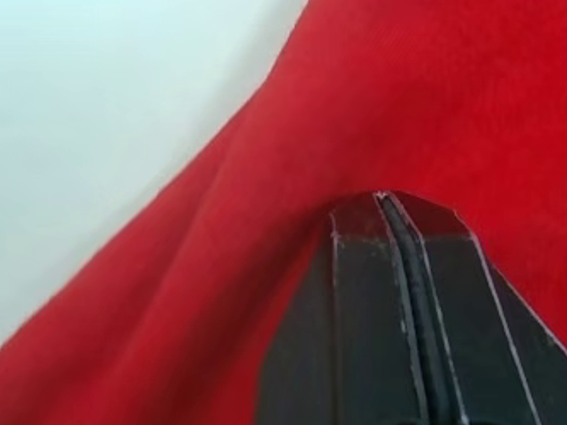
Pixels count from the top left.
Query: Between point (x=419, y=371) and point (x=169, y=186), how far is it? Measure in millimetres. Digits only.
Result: 45
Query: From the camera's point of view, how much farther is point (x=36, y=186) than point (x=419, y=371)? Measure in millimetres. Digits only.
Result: 35
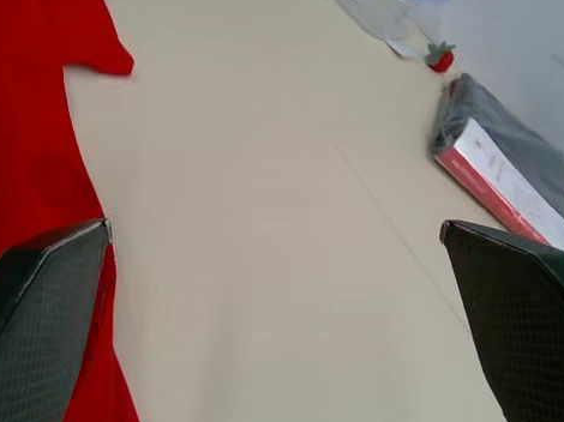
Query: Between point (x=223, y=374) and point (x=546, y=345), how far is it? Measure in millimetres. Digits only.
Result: 155
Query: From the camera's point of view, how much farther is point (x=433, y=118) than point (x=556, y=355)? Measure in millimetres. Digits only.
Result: 457
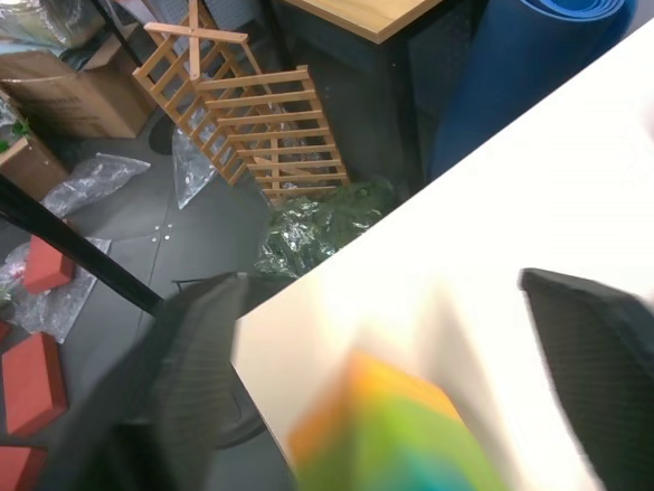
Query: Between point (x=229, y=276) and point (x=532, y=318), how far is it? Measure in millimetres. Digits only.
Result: 70
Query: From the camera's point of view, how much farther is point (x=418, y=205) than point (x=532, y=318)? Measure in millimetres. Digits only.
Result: 87
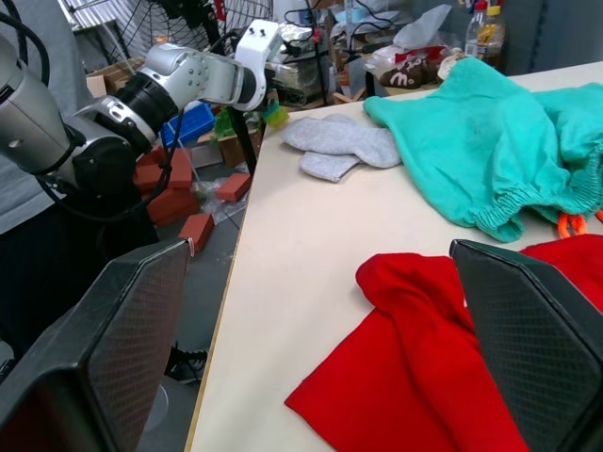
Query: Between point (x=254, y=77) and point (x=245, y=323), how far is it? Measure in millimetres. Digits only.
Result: 310
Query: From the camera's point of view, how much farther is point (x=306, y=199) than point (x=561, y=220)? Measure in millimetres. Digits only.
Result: 117
